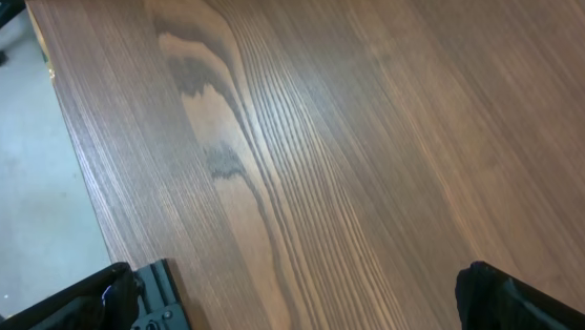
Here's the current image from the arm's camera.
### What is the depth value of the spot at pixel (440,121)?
I'd say 48.4 cm.

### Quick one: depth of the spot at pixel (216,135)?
Estimated at 45.6 cm.

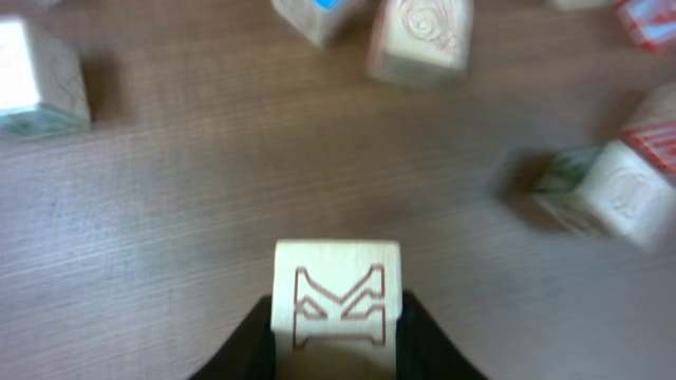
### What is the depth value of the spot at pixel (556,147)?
I'd say 17.8 cm.

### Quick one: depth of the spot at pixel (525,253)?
Estimated at 17.3 cm.

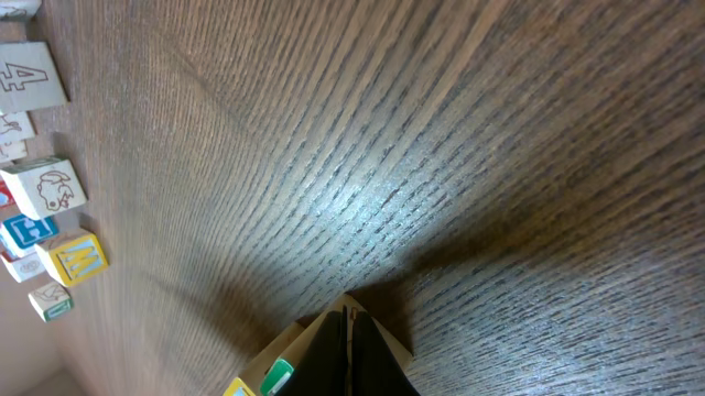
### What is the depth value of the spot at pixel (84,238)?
I'd say 25.3 cm.

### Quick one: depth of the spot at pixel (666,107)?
Estimated at 5.4 cm.

